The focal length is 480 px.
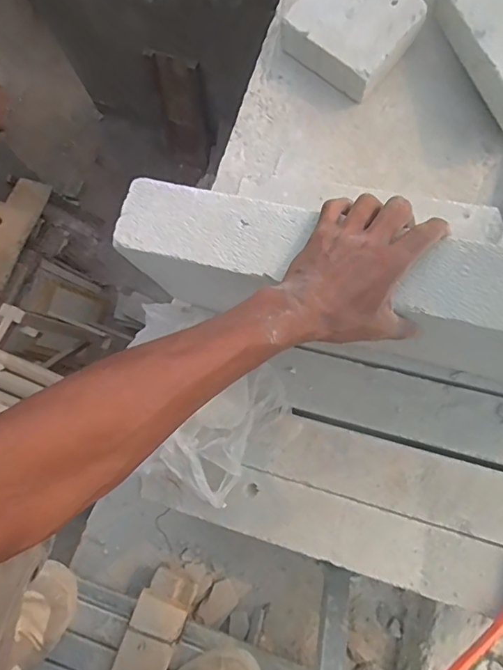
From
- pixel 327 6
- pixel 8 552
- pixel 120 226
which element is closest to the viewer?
pixel 8 552

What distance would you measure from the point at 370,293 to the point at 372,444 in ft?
0.85

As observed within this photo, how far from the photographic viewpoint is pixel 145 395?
297mm

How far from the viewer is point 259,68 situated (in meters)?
0.94

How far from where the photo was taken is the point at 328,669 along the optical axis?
558 mm

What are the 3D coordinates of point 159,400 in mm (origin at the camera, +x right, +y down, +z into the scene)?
(-57, 40, 301)

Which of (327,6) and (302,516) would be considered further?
(327,6)

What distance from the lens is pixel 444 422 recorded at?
1.846ft

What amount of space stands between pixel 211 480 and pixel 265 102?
73.0 centimetres

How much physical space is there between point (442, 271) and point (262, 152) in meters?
0.61

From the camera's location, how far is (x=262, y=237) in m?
0.43

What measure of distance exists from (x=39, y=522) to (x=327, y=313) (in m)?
0.23

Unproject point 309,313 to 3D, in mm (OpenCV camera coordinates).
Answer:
(44, -17, 364)

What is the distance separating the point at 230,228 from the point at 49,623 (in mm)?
523

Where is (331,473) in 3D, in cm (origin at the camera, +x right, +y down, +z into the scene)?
(9.5, 16.4, 57.6)

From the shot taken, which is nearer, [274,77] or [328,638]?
[328,638]

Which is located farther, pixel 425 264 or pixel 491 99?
pixel 491 99

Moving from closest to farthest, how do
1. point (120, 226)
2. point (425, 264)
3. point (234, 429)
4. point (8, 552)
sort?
1. point (8, 552)
2. point (425, 264)
3. point (120, 226)
4. point (234, 429)

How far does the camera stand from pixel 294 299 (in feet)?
1.22

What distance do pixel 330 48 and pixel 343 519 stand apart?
79.7 centimetres

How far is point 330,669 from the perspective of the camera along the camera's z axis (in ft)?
1.84

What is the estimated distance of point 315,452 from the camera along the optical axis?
58.2 cm

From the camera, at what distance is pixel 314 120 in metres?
0.92
